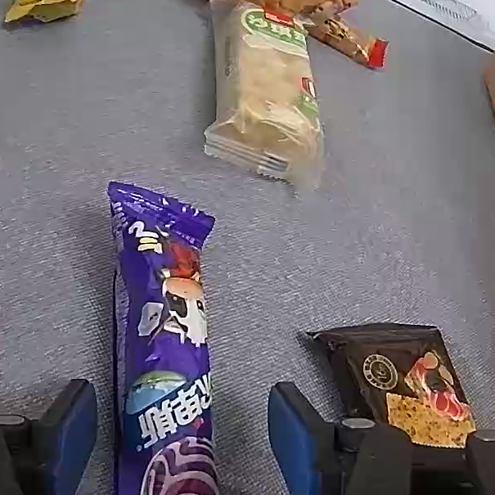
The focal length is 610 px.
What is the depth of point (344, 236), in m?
0.255
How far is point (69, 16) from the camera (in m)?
0.299
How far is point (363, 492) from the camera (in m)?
0.080
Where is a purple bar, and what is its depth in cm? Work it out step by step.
Pixel: (166, 357)
Endpoints: (113, 373), (210, 371)
Span in the image = sqrt((210 - 113)**2 + (373 - 371)**2) = 97 px
Physical span ~ 2.6 cm
Distance = focal length * physical span / span in the image = 610 * 2.6 / 97 = 16.4 cm
